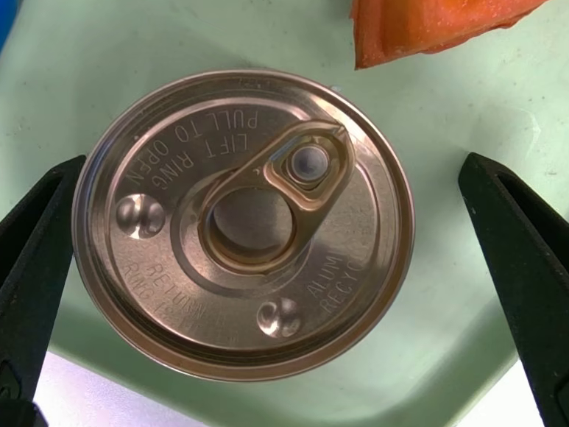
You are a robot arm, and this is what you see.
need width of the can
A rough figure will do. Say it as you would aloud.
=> Sixty-six millimetres.
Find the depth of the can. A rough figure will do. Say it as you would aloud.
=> Ninety-one millimetres.
